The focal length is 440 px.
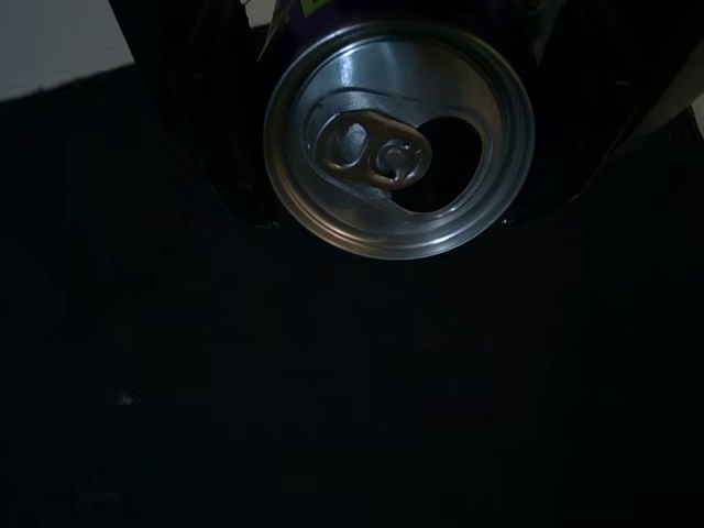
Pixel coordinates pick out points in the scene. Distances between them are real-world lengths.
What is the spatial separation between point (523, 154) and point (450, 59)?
0.91 inches

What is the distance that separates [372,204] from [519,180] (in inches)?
1.16

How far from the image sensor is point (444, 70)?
0.073 meters

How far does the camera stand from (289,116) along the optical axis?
0.078 m

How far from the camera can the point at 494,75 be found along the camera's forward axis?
2.90 inches

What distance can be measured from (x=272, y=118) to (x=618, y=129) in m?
0.061

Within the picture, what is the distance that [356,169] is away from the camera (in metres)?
0.083

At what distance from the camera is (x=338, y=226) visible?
9.3cm

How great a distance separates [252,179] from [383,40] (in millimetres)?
35

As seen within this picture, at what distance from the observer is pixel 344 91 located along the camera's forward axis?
0.244 ft

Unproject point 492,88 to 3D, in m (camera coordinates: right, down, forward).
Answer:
(0.024, -0.032, 0.076)

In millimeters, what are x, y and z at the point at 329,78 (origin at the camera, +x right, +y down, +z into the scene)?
(-4, -33, 74)

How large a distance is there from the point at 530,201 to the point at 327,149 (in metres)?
0.044

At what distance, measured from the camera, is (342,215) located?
92 millimetres

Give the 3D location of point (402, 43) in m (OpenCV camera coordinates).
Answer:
(0.008, -0.037, 0.071)

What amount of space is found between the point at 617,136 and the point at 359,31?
0.159ft

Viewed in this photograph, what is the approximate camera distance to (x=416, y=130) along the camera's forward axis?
0.077 metres

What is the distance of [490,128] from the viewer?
79 millimetres
